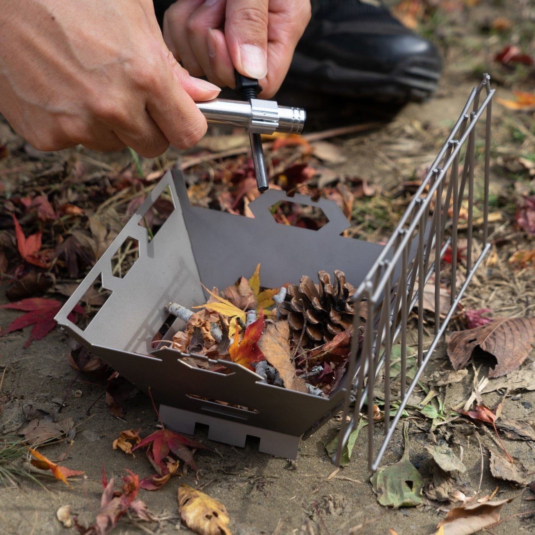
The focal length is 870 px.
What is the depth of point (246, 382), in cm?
43.5
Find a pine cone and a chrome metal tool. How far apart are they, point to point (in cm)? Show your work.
Pine cone: pixel (319, 308), depth ≈ 51.2 cm
Chrome metal tool: pixel (254, 120), depth ≈ 51.3 cm
Offset in the image plane ≈ 11.8 cm
Depth offset = 51.3 - 51.2 = 0.1 cm
Straight-line distance = √(offset in the image plane² + depth offset²) = √(11.8² + 0.1²) = 11.8 cm
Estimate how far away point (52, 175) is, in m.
0.683
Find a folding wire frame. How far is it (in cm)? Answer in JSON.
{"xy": [416, 272], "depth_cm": 48.2}
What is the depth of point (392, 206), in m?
0.697
